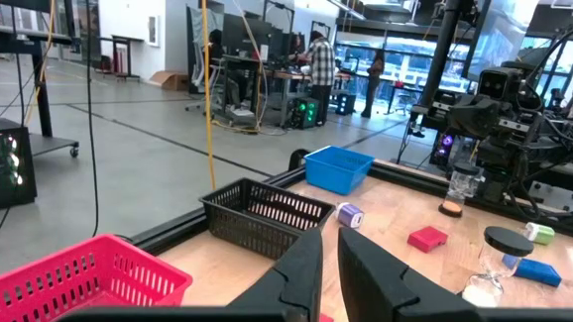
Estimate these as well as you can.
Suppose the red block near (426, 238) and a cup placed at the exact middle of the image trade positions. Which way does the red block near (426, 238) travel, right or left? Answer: Left
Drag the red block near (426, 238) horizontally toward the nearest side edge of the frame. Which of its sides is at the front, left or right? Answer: Right
